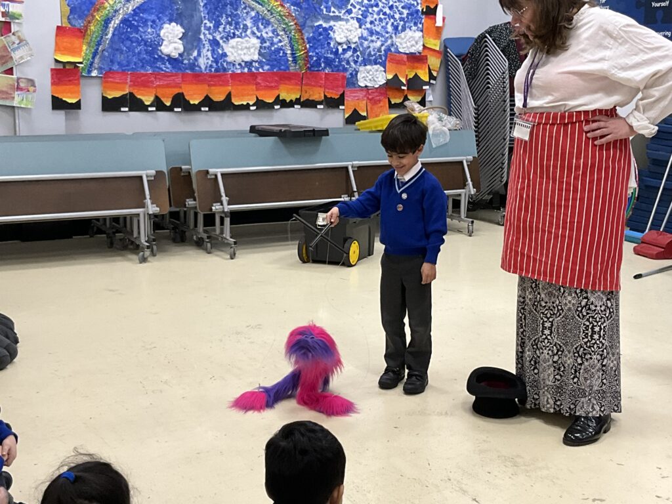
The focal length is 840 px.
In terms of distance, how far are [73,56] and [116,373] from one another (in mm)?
3723

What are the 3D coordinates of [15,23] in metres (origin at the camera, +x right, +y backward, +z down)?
(-2.38, -6.27, -1.70)

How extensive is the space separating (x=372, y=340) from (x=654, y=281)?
2.19m

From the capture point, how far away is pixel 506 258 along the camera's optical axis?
3.06 meters

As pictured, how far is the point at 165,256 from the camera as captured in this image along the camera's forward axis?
5.93 meters

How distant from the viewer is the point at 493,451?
2.82m

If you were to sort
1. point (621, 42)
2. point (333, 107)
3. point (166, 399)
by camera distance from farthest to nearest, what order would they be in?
point (333, 107)
point (166, 399)
point (621, 42)

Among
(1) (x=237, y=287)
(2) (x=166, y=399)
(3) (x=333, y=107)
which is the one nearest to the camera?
(2) (x=166, y=399)

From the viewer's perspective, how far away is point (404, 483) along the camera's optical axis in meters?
2.60

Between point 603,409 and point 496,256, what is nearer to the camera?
point 603,409

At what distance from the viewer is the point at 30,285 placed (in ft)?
16.4

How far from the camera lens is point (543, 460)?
2.76m

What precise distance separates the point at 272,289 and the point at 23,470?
2.49 meters

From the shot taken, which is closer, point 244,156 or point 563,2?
point 563,2

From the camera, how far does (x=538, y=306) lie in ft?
9.83

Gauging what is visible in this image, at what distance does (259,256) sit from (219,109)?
1762 millimetres

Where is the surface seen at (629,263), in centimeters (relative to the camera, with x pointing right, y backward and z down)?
(202, -581, 8)

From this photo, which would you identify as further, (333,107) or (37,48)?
(333,107)

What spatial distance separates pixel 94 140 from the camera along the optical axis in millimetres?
5707

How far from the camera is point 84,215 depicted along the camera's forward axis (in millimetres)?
5609

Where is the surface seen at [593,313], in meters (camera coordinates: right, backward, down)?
(0.88, -2.88, 0.21)

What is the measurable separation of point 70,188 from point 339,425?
129 inches

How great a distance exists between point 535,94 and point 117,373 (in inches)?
79.6
